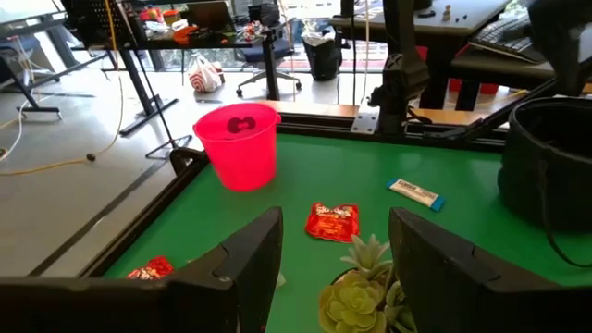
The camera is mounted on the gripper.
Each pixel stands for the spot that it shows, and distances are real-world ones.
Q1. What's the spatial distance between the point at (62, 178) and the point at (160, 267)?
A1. roughly 2.365m

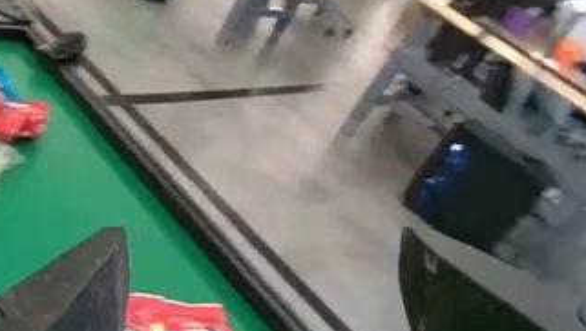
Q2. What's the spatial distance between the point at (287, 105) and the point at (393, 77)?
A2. roughly 0.570m

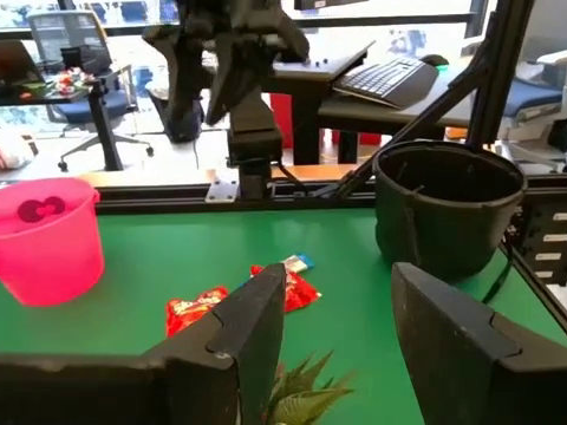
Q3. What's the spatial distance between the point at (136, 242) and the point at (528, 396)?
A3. roughly 0.593m

